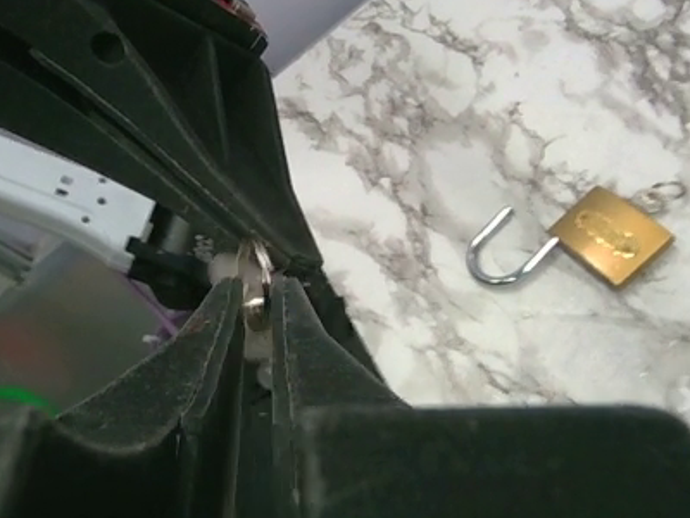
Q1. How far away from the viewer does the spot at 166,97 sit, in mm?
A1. 176

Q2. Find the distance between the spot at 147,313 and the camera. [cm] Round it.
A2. 67

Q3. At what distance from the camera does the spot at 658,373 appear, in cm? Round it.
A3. 45

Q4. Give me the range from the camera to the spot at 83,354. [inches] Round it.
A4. 27

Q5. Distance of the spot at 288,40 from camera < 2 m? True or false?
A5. True

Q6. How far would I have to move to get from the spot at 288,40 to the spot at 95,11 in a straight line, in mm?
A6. 650

